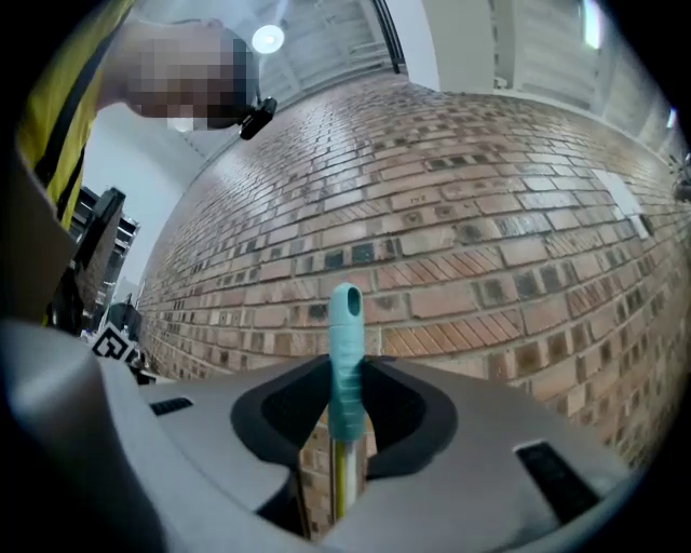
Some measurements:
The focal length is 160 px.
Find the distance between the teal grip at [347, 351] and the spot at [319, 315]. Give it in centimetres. About 23 cm, straight-line.
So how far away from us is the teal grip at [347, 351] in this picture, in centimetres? The camera is 10 cm from the teal grip at [347, 351].
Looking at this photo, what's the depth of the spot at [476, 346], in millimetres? I'd say 202 mm.
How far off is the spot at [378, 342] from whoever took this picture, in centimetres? The spot at [378, 342] sits about 26 cm away.
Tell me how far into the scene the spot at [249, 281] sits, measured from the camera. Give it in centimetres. The camera is 44 cm from the spot at [249, 281].
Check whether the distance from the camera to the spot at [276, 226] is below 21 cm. no
